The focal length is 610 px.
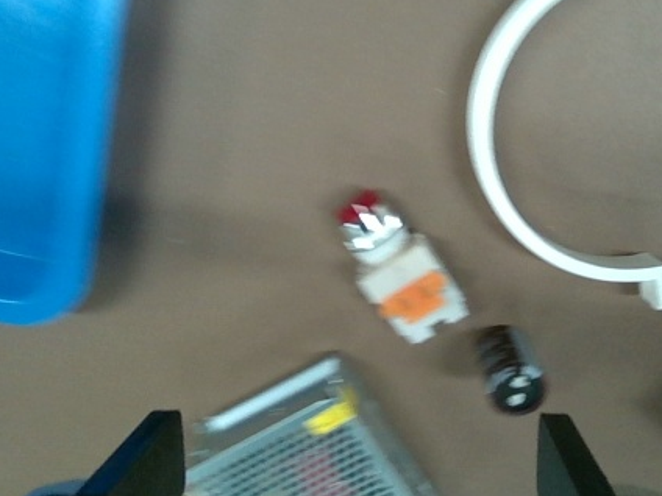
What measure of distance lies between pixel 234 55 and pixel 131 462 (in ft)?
0.71

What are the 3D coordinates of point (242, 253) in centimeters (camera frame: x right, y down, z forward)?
(-4.6, 0.3, 33.2)

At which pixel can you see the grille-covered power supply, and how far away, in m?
(320, 481), 0.330 m

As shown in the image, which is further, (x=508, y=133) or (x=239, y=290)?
(x=239, y=290)

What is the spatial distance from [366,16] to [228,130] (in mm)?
89

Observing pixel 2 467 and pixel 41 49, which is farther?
pixel 2 467

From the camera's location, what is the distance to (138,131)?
1.033 ft

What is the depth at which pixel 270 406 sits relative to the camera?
1.120 ft

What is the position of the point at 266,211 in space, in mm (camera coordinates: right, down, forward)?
(-33, -20, 323)

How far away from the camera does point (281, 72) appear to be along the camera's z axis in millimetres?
299

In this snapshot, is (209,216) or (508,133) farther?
(209,216)

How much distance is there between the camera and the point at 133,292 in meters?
0.34

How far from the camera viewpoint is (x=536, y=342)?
336mm

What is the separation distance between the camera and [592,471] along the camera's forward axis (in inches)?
4.63

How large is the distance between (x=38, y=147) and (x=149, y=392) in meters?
0.15

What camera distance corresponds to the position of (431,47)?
0.29 meters

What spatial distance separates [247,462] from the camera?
0.33 metres

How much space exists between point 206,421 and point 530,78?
0.26m
